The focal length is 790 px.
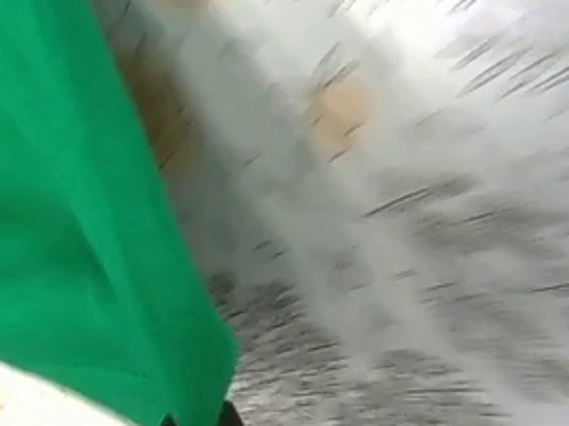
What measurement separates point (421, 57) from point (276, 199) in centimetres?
4.5

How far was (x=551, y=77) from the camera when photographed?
5.67 inches

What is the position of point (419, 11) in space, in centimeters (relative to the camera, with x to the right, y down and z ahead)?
(2.4, -3.6, 15.0)

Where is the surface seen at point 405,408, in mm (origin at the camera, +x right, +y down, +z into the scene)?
(28, 45, 181)

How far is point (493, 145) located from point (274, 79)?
4.6cm

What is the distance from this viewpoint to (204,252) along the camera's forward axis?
193 millimetres

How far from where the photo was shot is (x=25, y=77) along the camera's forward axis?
0.177 m

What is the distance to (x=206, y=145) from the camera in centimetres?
18.1

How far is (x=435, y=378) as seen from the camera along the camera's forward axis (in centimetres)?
17.4

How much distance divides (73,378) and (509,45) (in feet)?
0.464

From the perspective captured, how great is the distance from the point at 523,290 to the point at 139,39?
9.8cm

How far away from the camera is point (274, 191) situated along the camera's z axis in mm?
177

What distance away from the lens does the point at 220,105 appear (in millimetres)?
176

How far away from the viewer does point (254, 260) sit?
0.186m

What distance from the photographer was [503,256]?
0.159 m

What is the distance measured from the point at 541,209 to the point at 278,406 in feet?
0.274

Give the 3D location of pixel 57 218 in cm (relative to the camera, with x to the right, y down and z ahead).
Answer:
(-5.8, 0.1, 19.9)
